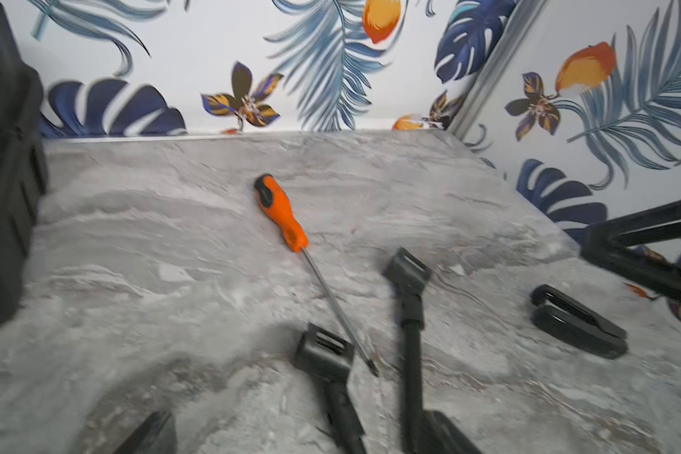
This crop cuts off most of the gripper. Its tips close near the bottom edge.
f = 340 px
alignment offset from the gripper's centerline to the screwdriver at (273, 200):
3.0 centimetres to the left, then 5.8 centimetres down
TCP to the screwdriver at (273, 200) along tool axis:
31.8 centimetres
